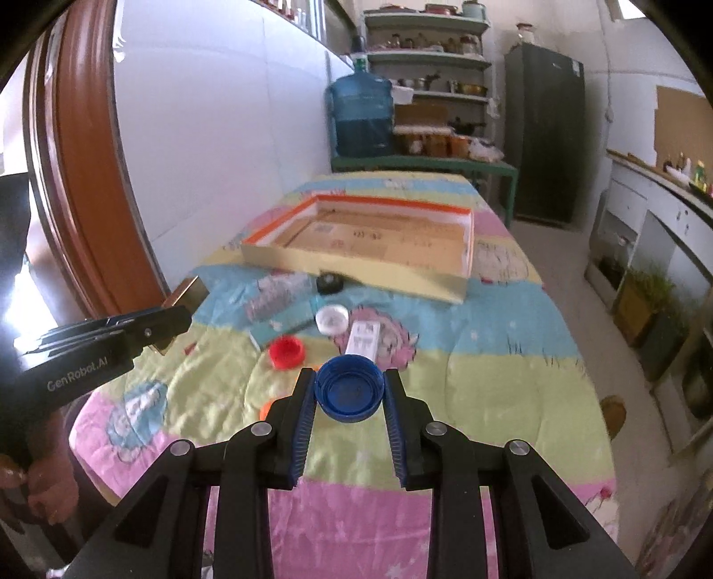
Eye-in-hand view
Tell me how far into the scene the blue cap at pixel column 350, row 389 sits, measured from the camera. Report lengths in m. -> Around 0.115m.
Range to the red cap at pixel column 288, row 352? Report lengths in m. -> The depth is 0.235m.
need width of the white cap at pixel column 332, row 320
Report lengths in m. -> Best guess: 0.031m.
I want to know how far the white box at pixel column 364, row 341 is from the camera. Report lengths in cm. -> About 23.0cm from the camera.
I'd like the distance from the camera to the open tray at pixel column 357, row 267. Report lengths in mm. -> 303mm.
